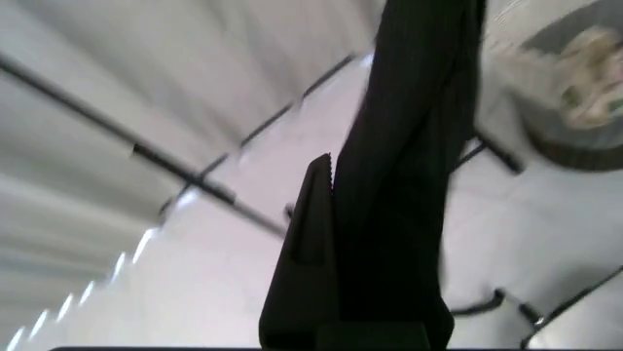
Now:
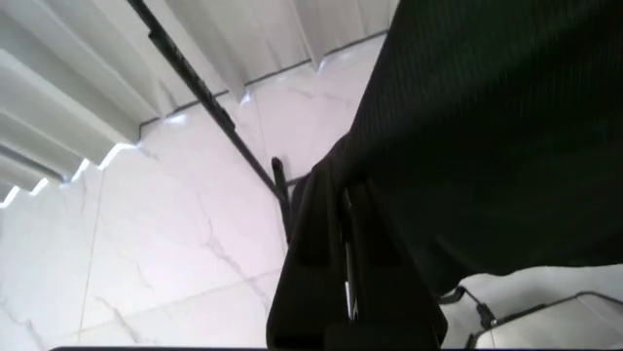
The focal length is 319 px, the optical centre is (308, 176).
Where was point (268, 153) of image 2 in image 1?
[277, 206]
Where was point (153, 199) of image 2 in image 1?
[185, 276]
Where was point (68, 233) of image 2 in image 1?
[118, 329]
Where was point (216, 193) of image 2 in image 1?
[240, 255]
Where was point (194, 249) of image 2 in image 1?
[233, 315]
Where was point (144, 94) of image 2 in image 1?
[154, 181]
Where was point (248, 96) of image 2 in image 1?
[246, 155]
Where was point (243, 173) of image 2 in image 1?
[260, 229]
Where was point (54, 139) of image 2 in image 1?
[86, 247]
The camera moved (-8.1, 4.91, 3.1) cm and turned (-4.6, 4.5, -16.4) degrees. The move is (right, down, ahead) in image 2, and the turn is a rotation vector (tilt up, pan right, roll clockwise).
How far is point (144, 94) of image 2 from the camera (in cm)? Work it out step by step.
Same point in image 1: (154, 181)
Lens distortion: small
Without the rotation = (154, 181) rotated by (4.6, -4.5, 16.4) degrees = (130, 106)
Parallax in x = 130 - 144 = -14 px
Pixels from centre = 130 - 308 = -178 px
Depth = (focal length × move right - pixels from centre × move ahead) / parallax = (319 × (-8.1) - (-178) × 3.1) / (-14) = (-2583.9 - (-551.8)) / (-14) = -2032.1 / (-14) = 145.2 cm
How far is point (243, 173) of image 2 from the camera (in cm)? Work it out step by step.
Same point in image 1: (260, 229)
Lens distortion: small
Without the rotation = (260, 229) rotated by (4.6, -4.5, 16.4) degrees = (225, 185)
Parallax in x = 225 - 243 = -18 px
Pixels from centre = 225 - 308 = -83 px
Depth = (focal length × move right - pixels from centre × move ahead) / parallax = (319 × (-8.1) - (-83) × 3.1) / (-18) = (-2583.9 - (-257.3)) / (-18) = -2326.6 / (-18) = 129.3 cm
